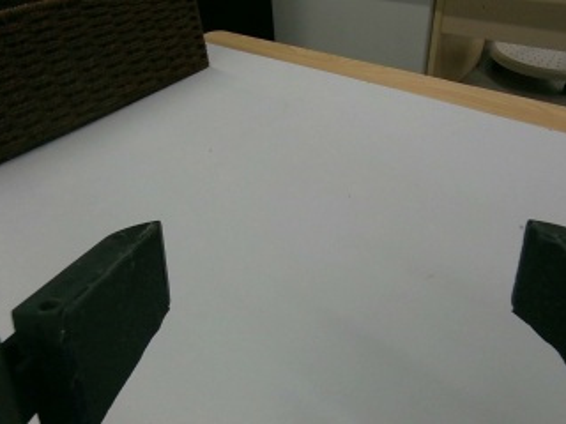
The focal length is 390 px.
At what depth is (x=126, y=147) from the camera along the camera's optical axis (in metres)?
0.400

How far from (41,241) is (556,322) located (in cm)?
33.5

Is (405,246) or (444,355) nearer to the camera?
(444,355)

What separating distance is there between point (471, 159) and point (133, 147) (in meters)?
0.324

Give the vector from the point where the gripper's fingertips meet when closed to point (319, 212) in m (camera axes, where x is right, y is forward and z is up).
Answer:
(0.013, 0.184, 0.006)

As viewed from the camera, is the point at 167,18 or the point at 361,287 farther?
the point at 167,18

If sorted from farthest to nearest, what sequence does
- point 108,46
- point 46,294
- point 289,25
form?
1. point 289,25
2. point 108,46
3. point 46,294

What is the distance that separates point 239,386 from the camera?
0.203 meters

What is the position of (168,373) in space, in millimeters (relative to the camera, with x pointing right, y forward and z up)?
(-62, 213, -88)

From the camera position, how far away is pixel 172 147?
1.281 ft

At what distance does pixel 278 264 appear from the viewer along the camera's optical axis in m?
0.262

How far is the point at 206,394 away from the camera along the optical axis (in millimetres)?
202

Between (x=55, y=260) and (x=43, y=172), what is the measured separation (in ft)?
0.445

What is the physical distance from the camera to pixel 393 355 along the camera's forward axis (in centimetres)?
20.4

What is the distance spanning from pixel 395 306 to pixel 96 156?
32.4cm

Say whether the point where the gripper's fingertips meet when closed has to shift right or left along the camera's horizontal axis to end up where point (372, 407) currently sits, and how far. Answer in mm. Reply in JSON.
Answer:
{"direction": "right", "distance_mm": 29}

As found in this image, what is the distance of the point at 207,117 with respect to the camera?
1.414 feet

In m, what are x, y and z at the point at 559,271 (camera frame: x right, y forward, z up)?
(0.058, 0.077, -0.012)

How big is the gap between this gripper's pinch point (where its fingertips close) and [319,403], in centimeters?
12.0

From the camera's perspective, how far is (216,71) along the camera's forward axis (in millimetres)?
526

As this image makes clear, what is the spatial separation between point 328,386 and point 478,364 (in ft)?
0.261

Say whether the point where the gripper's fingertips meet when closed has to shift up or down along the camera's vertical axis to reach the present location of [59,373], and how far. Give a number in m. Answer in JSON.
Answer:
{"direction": "down", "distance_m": 0.019}

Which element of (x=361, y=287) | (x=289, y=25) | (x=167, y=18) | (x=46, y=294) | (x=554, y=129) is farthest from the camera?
(x=289, y=25)

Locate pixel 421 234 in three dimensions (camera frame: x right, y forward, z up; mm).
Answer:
(99, 267, -16)

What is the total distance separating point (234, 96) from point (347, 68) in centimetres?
17.4

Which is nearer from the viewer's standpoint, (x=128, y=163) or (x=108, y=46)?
(x=128, y=163)

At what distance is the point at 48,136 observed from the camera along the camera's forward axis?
0.421 metres
